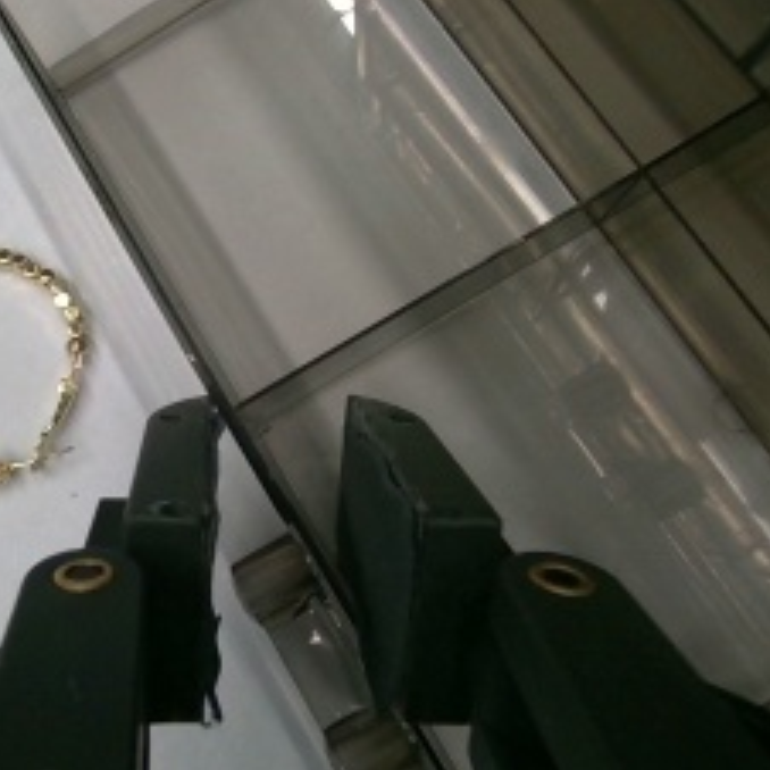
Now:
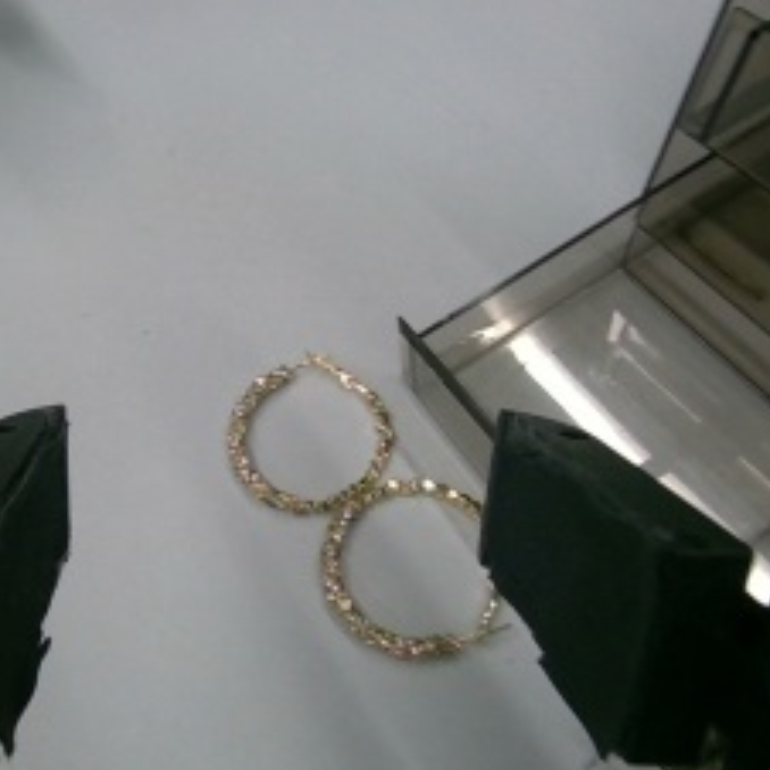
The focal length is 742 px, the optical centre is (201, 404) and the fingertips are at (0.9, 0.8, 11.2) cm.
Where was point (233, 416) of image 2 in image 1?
out of view
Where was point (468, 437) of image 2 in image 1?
[64, 190]
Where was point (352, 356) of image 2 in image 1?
out of view
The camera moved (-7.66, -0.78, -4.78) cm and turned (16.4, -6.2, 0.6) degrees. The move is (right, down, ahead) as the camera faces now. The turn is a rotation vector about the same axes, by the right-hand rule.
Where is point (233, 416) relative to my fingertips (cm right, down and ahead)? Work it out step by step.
Same point in image 1: out of view, so can't triangulate
Depth by eye ≈ 20.5 cm
Right of the camera = (x - centre x) × depth / focal length = (233 - 201) × 20.5 / 742 = 0.9 cm
Down from the camera = (y - centre y) × depth / focal length = (416 - 404) × 20.5 / 742 = 0.3 cm
From the fingertips = (right, down, depth) - fingertips = (0.9, 0.3, 20.5) - (0.9, 0.8, 11.2) = (0.0, -0.5, 9.3) cm
Is that point where the fingertips would close? no
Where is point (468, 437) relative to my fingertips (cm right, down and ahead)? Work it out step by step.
Same point in image 1: (64, 190)
Lens distortion: small
Without the rotation = (64, 190) rotated by (-16.4, 6.2, -0.6) degrees = (149, 411)
Disparity in x = 149 - 468 = -319 px
Pixels from centre = 149 - 201 = -52 px
Depth = (focal length × move right - pixels from centre × move ahead) / disparity = (742 × (-7.66) - (-52) × (-4.78)) / (-319) = (-5683.72 - 248.56) / (-319) = -5932.28 / (-319) = 18.6 cm
Right of the camera = (x - centre x) × depth / focal length = (468 - 201) × 18.6 / 742 = 6.7 cm
Down from the camera = (y - centre y) × depth / focal length = (437 - 404) × 18.6 / 742 = 0.8 cm
From the fingertips = (right, down, depth) - fingertips = (6.7, 0.8, 18.6) - (0.9, 0.8, 11.2) = (5.8, 0.0, 7.4) cm
Is that point where the fingertips would close? no
